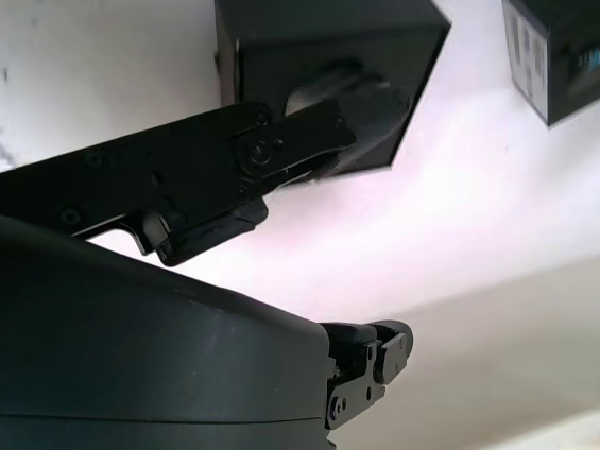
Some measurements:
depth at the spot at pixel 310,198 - 11 in
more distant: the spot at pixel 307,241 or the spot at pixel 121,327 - The spot at pixel 307,241
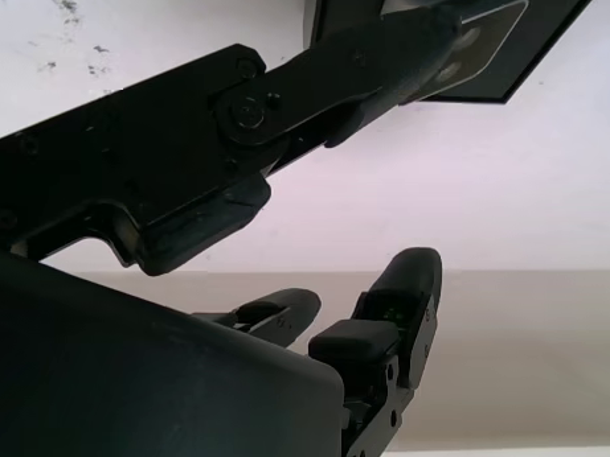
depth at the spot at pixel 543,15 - 6 in
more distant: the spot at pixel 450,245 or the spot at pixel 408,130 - The spot at pixel 450,245
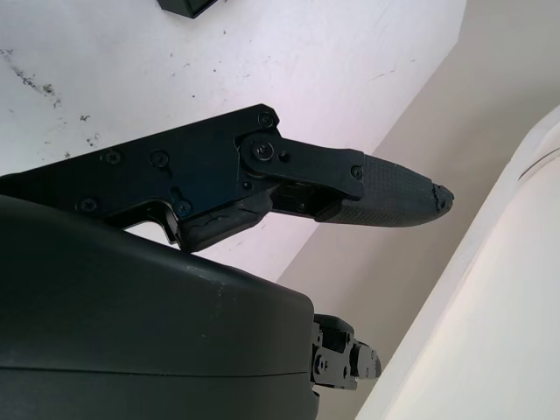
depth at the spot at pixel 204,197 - 3 in
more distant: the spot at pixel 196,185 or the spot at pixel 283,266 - The spot at pixel 283,266
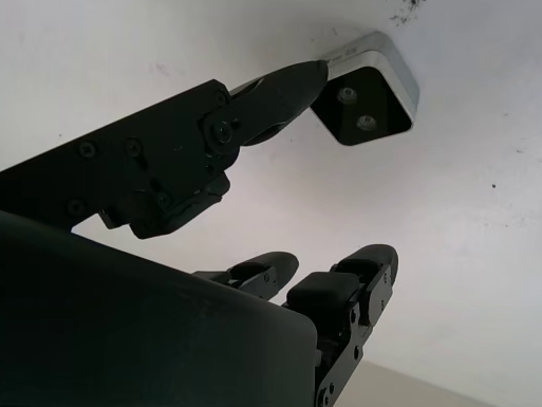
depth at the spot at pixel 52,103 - 11 in
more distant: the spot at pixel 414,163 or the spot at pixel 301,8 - The spot at pixel 414,163
